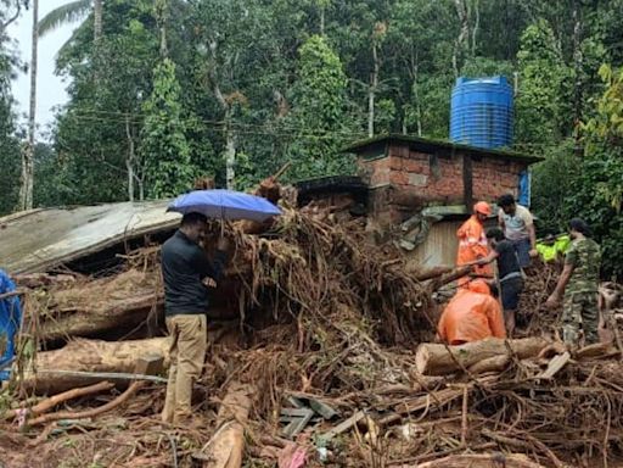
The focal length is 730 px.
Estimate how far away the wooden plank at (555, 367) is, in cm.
597.3
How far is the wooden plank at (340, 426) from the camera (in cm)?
549.6
